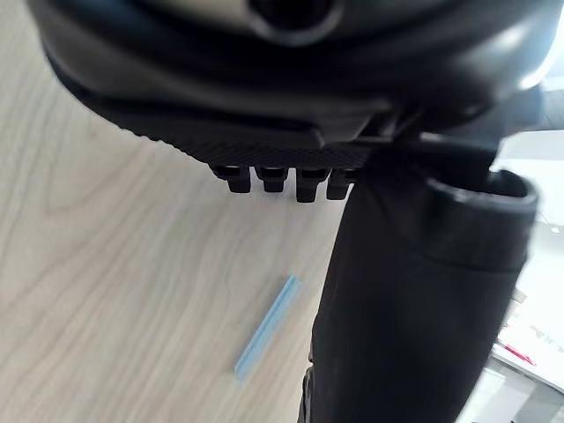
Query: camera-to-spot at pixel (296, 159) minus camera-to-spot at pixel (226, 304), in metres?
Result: -0.153
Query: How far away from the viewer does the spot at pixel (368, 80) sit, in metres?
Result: 0.046
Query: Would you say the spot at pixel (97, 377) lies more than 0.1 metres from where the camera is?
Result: yep
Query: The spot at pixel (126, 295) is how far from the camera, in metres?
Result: 0.199
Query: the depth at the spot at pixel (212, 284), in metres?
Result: 0.221
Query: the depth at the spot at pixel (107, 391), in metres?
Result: 0.209
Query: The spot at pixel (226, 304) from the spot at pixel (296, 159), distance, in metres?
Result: 0.187
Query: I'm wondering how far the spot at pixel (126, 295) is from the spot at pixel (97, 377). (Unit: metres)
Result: 0.072
